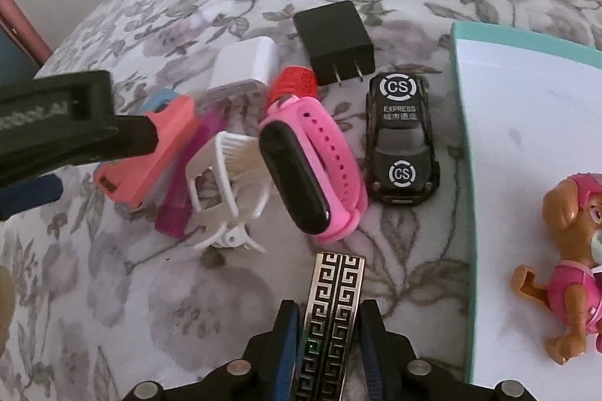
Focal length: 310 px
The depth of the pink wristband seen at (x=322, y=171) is 0.109 m.
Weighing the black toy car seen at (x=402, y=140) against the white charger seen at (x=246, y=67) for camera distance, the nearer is the black toy car.
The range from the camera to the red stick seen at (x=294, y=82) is 0.152 m.
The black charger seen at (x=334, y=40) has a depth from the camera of 0.153 m.
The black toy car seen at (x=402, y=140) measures 0.029 m across.
